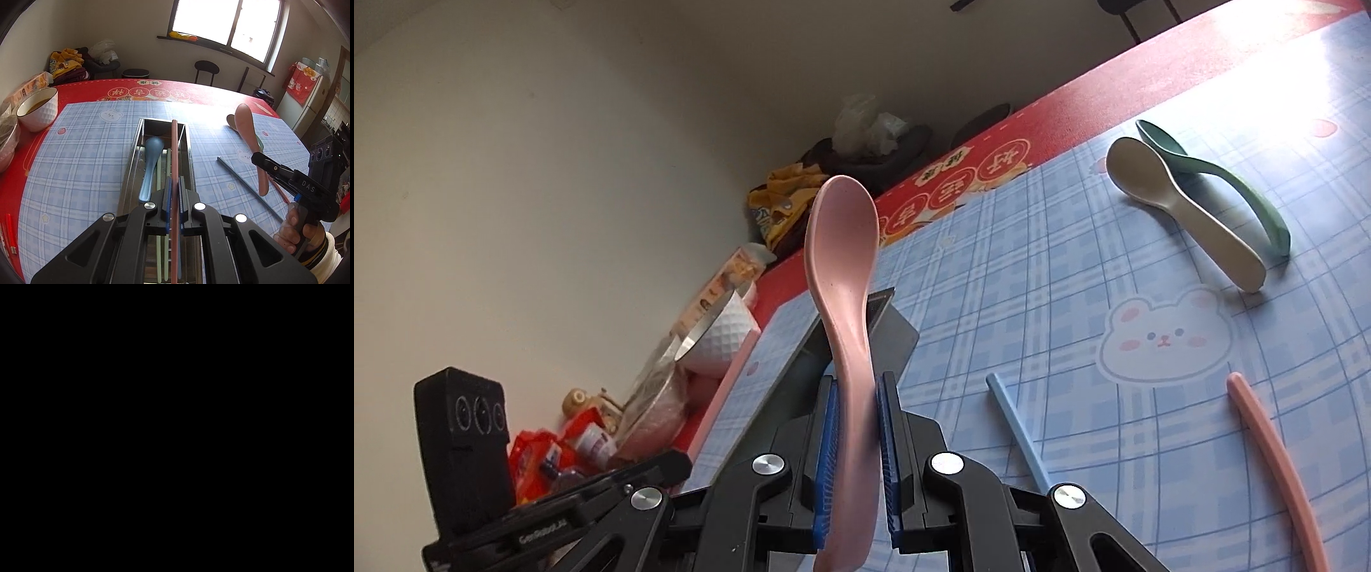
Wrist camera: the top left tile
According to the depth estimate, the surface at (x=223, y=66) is forty-seven inches from the camera.
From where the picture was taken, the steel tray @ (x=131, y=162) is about seven inches away.
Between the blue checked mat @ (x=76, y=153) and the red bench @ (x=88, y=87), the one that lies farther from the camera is the red bench.
